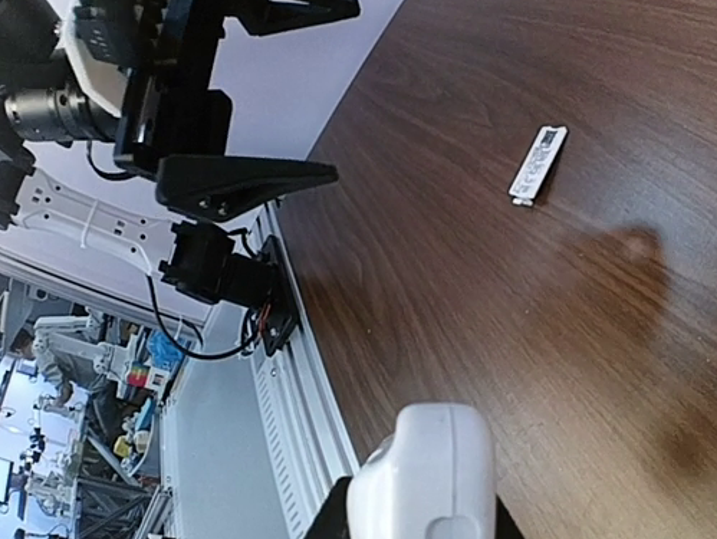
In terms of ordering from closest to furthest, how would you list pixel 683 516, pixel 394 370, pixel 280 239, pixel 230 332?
pixel 683 516 < pixel 394 370 < pixel 280 239 < pixel 230 332

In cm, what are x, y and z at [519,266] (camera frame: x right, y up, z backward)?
(10.2, 0.1, -29.9)

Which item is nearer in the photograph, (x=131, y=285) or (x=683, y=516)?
(x=683, y=516)

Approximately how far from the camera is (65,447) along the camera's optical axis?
9.871 ft

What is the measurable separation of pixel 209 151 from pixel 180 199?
0.05 metres

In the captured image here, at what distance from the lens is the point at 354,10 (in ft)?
0.73

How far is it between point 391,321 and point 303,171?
216mm

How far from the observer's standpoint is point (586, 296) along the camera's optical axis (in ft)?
0.81

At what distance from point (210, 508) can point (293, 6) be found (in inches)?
24.59

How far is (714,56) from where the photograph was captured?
8.11 inches

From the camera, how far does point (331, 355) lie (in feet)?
1.52

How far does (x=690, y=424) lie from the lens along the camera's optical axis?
176 millimetres

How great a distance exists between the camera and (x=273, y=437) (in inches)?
19.88

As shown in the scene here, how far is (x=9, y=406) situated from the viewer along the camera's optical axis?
10.554ft

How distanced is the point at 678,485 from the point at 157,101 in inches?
11.77

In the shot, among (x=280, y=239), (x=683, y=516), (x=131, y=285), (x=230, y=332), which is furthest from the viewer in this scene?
(x=131, y=285)

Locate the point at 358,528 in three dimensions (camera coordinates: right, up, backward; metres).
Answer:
(-0.001, -0.037, -0.064)

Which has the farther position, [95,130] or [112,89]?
[95,130]

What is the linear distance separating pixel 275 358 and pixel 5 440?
368.9 cm

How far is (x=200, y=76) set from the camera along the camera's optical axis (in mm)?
232

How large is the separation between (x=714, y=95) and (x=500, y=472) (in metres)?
0.25

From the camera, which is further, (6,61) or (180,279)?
(180,279)

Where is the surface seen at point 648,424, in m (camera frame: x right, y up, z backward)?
(0.135, -0.076, -0.195)
